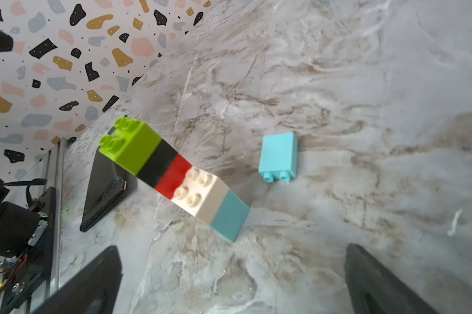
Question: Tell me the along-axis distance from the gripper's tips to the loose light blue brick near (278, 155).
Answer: 11.7 centimetres

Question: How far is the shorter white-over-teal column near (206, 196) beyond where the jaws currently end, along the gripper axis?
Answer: 6.9 centimetres

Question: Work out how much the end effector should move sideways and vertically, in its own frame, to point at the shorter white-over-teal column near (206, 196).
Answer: left by 2.2 centimetres; down by 3.2 centimetres

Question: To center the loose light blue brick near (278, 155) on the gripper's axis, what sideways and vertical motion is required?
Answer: right by 4.0 centimetres; down by 2.9 centimetres

